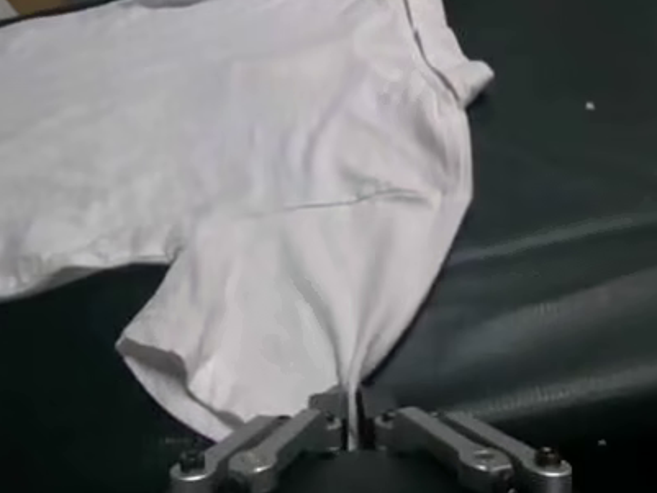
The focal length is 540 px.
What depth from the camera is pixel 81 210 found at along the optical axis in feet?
1.135

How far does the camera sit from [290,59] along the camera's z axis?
1.376 feet

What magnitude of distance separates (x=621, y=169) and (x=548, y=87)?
89 millimetres

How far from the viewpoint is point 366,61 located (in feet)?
1.309

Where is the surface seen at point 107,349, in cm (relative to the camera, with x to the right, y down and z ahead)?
(-11.4, 5.3, 27.4)

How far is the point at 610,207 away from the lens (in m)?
0.283

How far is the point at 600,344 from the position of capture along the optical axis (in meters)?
0.232

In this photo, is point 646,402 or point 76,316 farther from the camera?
point 76,316

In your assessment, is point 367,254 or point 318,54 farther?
point 318,54

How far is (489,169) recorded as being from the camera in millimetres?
318

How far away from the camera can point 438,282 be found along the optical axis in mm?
270

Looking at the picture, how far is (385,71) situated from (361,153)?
0.088 meters

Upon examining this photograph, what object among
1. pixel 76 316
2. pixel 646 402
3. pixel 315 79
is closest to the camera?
pixel 646 402

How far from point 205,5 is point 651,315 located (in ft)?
1.574

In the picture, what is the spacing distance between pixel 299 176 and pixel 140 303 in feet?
0.383

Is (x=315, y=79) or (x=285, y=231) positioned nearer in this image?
(x=285, y=231)

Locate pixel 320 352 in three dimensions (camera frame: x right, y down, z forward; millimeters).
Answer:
(-4, 51, 254)

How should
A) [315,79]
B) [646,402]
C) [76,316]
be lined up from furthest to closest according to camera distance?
[315,79] → [76,316] → [646,402]

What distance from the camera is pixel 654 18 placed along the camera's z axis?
1.295ft

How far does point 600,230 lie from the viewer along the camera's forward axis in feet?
0.900

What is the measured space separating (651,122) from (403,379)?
0.221 meters

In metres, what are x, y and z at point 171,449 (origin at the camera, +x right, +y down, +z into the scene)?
(-0.070, 0.090, 0.236)

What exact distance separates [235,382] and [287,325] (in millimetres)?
36
